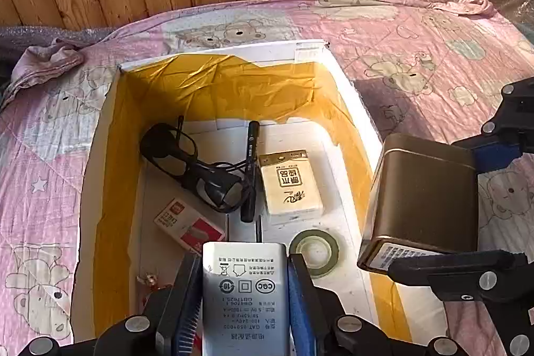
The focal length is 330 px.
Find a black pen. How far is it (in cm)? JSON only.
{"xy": [251, 168], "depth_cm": 35.3}
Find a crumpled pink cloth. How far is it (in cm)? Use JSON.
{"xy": [47, 63], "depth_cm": 50.4}
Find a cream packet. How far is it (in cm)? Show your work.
Position in the image: (289, 184)
Endpoints: (263, 190), (316, 182)
Size in the image = sqrt((316 - 263)**2 + (190 - 182)**2) = 54 px
Real size ~ 5.5 cm
Depth = focal length * real size / size in the image = 330 * 5.5 / 54 = 33.6 cm
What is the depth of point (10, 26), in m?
0.510
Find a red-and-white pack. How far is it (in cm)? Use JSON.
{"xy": [186, 224], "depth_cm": 31.9}
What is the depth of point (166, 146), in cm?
36.0
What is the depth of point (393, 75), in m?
0.465
